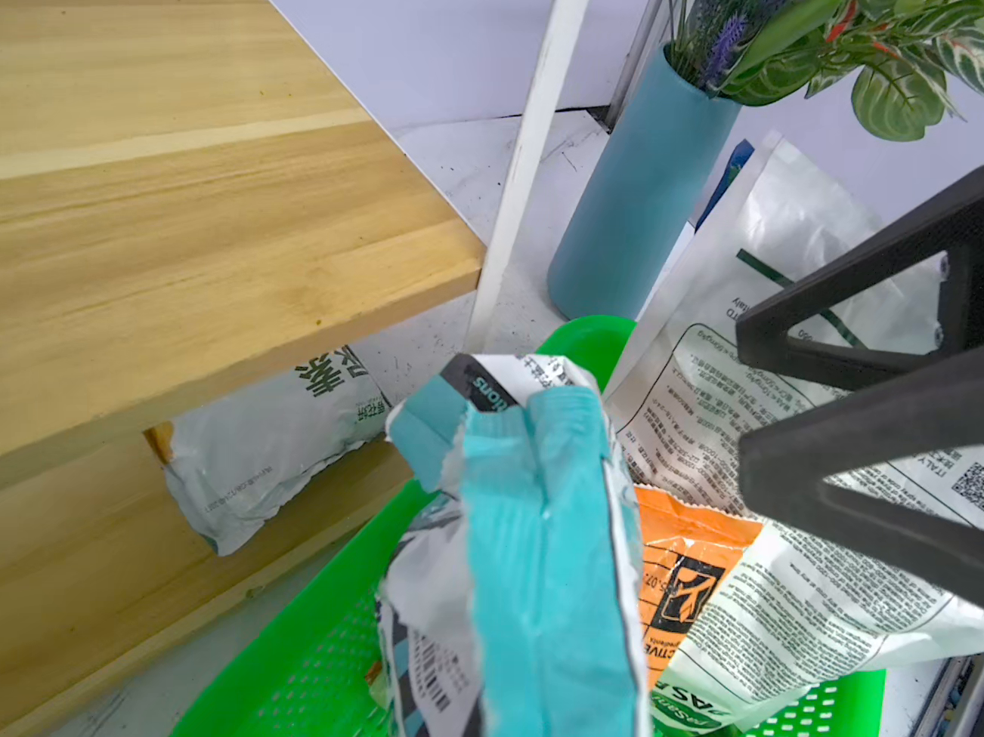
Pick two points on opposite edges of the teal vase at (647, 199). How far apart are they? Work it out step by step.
Physical size: about 8.2 cm
Edges: (593, 173), (686, 219)
Size in pixels = sqrt((686 - 593)^2 + (219 - 173)^2) = 104 px
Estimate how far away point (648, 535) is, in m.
0.213
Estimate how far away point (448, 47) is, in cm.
52.8
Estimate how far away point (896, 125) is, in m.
0.319
